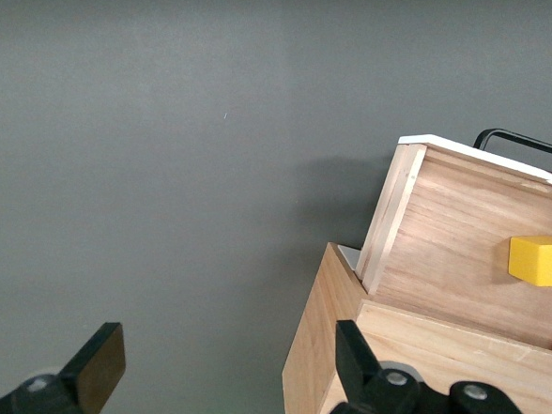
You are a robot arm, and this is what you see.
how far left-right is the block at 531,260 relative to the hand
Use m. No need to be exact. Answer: right 0.33
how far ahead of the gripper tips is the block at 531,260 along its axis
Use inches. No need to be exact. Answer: 10
